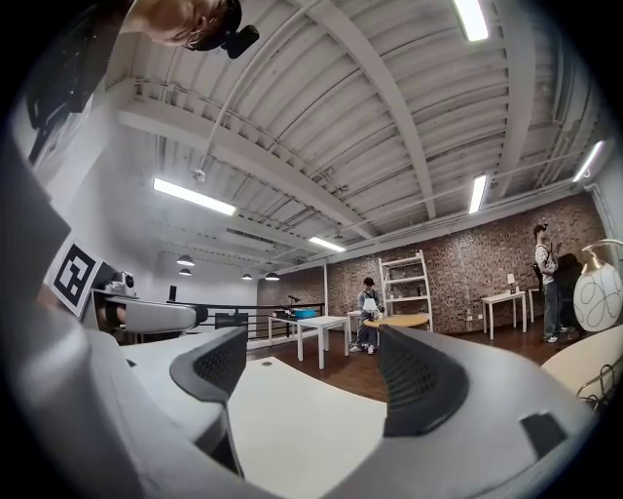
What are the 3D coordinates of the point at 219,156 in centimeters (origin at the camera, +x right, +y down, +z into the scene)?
(-109.7, -112.3, 135.6)

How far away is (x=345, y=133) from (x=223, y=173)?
1.943m

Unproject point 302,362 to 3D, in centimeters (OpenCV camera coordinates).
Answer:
(-21.1, 203.7, 235.8)

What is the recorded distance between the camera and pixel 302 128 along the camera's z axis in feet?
4.775

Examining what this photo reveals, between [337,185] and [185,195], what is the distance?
2.401 meters

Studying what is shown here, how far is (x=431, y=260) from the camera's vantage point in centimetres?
311.2

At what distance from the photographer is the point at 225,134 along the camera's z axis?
1280 millimetres

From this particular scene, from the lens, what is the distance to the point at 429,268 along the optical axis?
10.205 feet

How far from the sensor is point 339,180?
234.9cm

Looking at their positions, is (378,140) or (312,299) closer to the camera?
(378,140)

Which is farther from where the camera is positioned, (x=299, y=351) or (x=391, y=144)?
(x=299, y=351)

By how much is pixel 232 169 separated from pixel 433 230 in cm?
458.6

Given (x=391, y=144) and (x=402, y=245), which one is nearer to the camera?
(x=391, y=144)

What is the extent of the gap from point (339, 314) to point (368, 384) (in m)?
3.234

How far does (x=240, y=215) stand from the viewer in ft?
10.664

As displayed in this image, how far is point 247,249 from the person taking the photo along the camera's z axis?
5.024 metres

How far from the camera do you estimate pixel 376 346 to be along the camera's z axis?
280.2 cm
